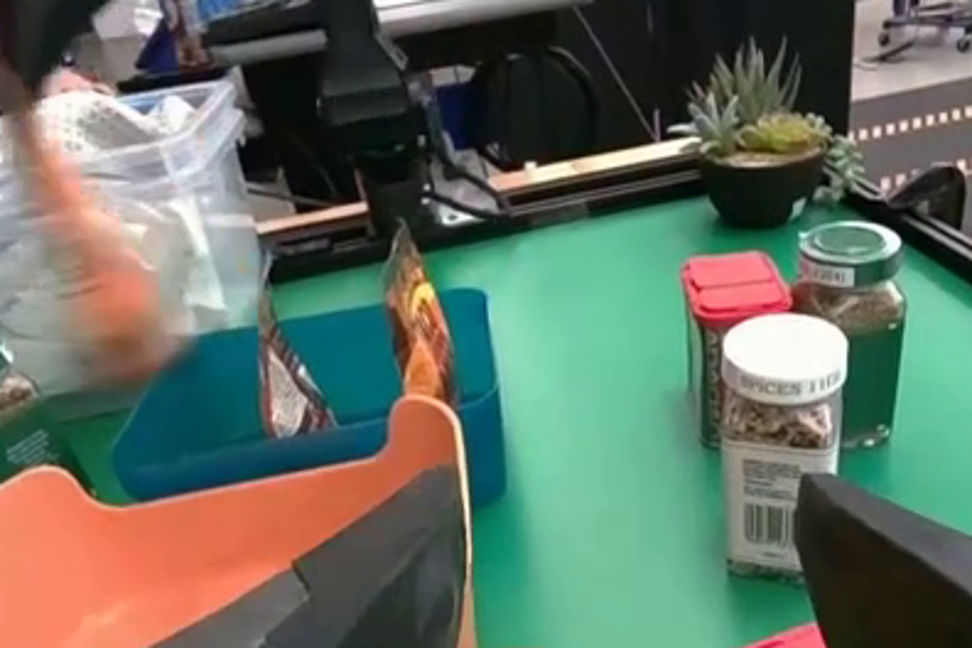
Which edge of the image, right or left, is the gripper closer to than the white-lidded jar is?
left
If the centre marker had to be moved to sit on the white-lidded jar, should the marker go left or right?
right
